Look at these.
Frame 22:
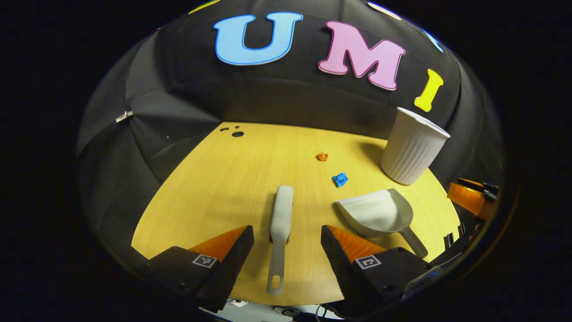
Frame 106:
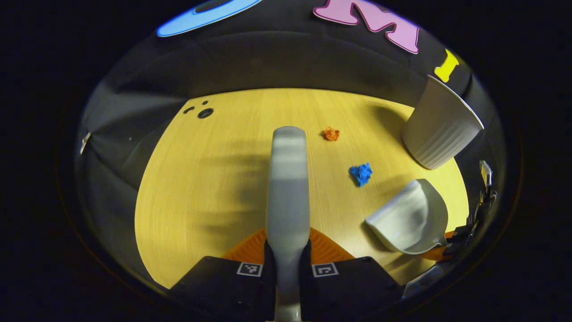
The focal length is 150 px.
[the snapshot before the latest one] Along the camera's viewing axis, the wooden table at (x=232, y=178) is 39 centimeters out.
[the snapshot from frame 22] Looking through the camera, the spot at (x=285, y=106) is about 61 centimeters away.
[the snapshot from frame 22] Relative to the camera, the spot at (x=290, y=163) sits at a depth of 46 centimeters.
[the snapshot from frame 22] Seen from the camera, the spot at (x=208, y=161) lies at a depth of 45 centimeters.
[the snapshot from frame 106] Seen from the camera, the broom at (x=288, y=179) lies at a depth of 12 centimeters.
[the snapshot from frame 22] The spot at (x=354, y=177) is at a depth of 41 centimeters.
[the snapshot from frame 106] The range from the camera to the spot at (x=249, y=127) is 34 centimeters.
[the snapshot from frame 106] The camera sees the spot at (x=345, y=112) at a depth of 38 centimeters.
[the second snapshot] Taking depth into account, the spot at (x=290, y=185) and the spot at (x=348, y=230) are 18 centimeters apart.
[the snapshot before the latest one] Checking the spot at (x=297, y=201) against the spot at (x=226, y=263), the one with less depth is the spot at (x=226, y=263).
